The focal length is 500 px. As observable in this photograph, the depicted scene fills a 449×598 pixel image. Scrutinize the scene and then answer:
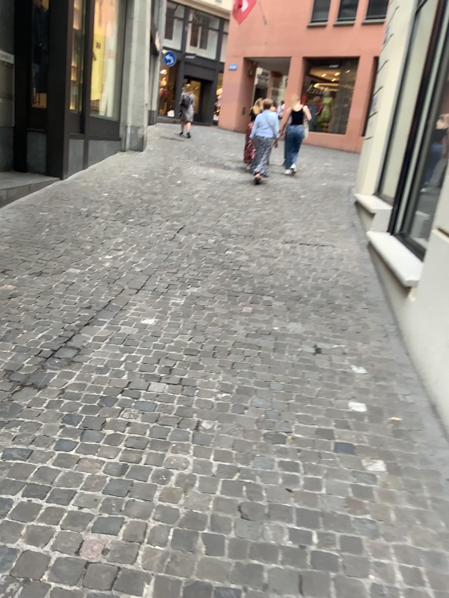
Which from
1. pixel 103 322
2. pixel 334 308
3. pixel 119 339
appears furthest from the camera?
pixel 334 308

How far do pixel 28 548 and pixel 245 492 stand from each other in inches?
32.0

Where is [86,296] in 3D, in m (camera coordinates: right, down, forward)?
(-1.07, 0.03, 3.88)

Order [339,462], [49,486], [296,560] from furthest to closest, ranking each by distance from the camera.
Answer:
[339,462] > [49,486] > [296,560]

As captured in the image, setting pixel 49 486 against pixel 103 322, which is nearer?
pixel 49 486

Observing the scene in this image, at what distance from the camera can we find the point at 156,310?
12.4ft

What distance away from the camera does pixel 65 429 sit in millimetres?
2254

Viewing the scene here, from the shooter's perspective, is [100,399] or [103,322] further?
[103,322]

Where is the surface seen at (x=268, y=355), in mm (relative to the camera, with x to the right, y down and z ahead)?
(297, 411, 3244)

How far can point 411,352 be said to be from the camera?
3371 millimetres

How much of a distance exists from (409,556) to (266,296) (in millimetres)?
2697

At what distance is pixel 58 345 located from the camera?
3062mm

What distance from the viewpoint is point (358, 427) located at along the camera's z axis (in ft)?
8.24

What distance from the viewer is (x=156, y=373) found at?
2.85 metres

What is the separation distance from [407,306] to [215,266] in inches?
74.9

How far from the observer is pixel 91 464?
2033 millimetres

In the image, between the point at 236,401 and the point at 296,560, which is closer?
the point at 296,560

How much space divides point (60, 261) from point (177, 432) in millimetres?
2650

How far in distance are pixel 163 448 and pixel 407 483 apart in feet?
3.49

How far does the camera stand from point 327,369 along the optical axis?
10.3 ft

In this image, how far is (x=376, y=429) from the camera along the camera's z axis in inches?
98.6

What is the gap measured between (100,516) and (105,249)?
3.43 meters

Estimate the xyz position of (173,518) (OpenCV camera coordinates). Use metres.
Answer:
(-0.18, 0.82, 1.80)
